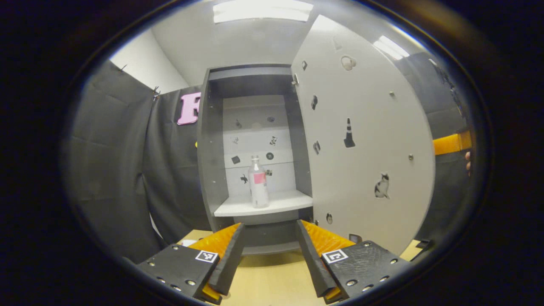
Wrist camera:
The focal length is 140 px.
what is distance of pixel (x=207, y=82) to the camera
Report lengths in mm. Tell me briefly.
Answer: From the viewpoint of this photo, pixel (x=207, y=82) is 446 millimeters away.
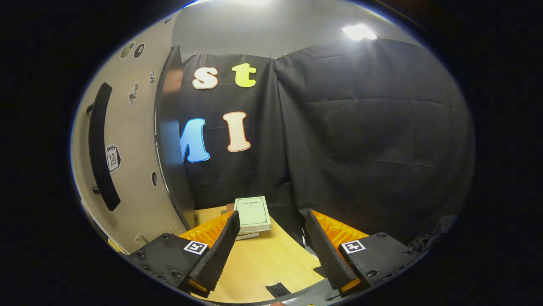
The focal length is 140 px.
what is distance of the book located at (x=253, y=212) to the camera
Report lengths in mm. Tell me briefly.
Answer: From the viewpoint of this photo, the book located at (x=253, y=212) is 544 millimeters away.
